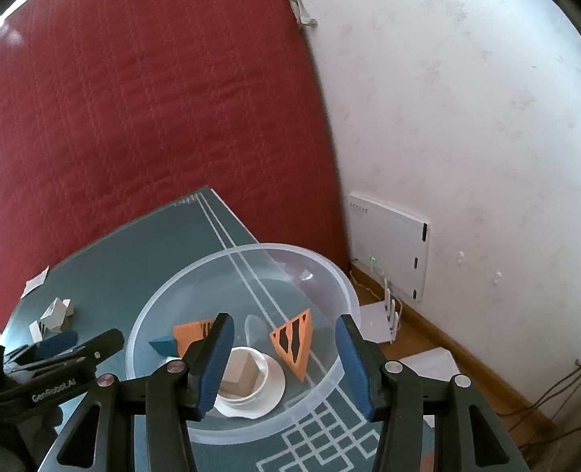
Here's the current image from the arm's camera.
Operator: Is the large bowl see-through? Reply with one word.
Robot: Yes
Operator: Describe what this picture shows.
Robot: A black robot gripper is over a dark green table with a clear bowl holding a few small objects, beside a red wall and a white wall.
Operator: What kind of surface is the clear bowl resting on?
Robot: A dark green table with white lines
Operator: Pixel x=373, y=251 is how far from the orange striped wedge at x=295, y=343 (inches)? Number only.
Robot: 34.8
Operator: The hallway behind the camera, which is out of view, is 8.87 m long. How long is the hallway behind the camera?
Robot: 8.87 m
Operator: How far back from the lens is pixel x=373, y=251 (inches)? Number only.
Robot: 39.1
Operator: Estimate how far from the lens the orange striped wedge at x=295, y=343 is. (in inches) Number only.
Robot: 7.0
